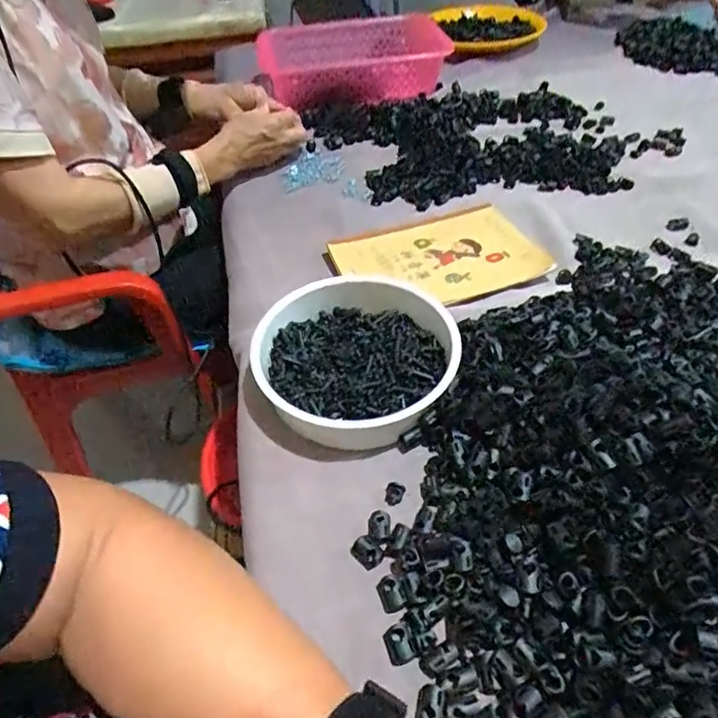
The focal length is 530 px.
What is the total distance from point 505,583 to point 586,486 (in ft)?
0.254

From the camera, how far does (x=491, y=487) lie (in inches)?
13.98

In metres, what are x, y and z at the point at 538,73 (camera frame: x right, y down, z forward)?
(0.308, -0.489, 0.908)

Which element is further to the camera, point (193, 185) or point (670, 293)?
point (193, 185)

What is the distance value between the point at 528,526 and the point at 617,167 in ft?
1.803

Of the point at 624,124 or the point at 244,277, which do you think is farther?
the point at 624,124

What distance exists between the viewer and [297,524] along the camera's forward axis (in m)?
0.369

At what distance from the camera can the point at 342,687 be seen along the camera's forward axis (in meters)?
0.232

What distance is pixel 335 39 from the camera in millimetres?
912

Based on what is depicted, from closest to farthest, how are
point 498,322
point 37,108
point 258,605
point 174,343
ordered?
point 258,605, point 498,322, point 37,108, point 174,343

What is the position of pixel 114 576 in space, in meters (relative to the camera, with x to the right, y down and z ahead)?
(-0.107, 0.095, 0.232)

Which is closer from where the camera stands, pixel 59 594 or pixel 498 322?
pixel 59 594

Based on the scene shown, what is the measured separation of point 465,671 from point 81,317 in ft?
2.011

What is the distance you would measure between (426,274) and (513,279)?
0.089 meters

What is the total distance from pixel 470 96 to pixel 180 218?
48.3 centimetres

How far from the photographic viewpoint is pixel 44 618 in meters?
0.230

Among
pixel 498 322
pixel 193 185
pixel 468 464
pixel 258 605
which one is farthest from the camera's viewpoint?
pixel 193 185

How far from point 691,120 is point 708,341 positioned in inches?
19.58

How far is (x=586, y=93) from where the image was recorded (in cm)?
83.5

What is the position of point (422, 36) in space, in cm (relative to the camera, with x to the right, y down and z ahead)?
(11.6, -58.6, 96.5)

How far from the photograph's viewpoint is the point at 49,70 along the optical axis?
57.3 centimetres

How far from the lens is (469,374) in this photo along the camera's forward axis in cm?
40.6

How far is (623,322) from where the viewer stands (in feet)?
1.500
